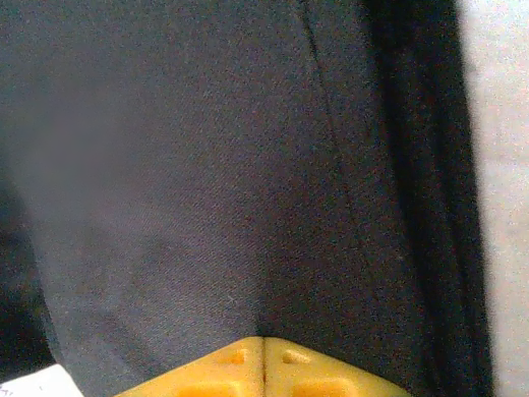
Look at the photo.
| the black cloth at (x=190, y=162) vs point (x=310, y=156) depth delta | 2 centimetres. |
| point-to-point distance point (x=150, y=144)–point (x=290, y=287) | 5 centimetres. |
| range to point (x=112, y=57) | 11 centimetres. |
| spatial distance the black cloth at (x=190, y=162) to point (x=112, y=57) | 4 centimetres. |
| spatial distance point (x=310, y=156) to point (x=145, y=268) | 8 centimetres. |
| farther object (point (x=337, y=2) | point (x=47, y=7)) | Point (x=47, y=7). |
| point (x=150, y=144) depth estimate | 11 centimetres. |
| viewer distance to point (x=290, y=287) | 9 centimetres. |
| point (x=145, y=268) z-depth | 13 centimetres. |
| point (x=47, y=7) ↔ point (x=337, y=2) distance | 10 centimetres. |
